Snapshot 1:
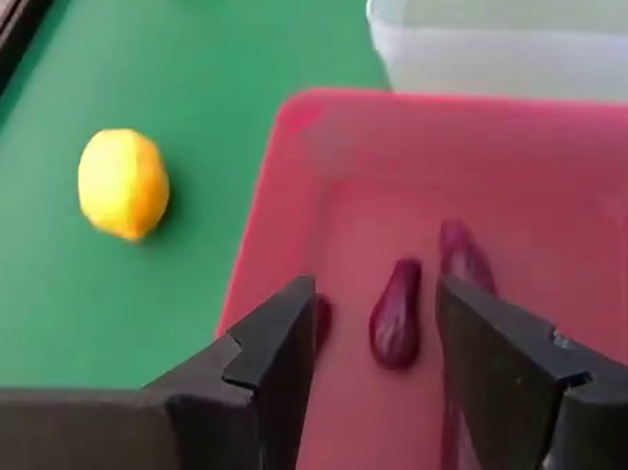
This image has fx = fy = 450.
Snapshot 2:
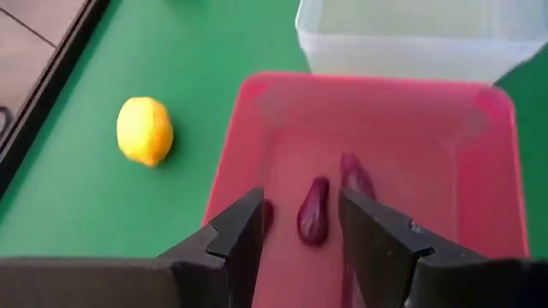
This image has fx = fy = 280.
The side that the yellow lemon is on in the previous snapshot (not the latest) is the left.
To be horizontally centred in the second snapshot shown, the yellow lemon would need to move right.
